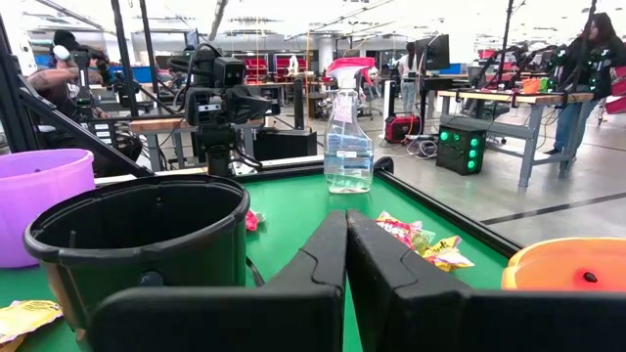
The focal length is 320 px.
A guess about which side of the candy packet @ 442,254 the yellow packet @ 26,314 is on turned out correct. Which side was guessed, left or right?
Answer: left
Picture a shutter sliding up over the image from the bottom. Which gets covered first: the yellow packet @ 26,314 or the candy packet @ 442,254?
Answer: the yellow packet
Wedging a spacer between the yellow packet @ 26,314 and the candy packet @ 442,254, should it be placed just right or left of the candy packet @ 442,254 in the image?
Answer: left
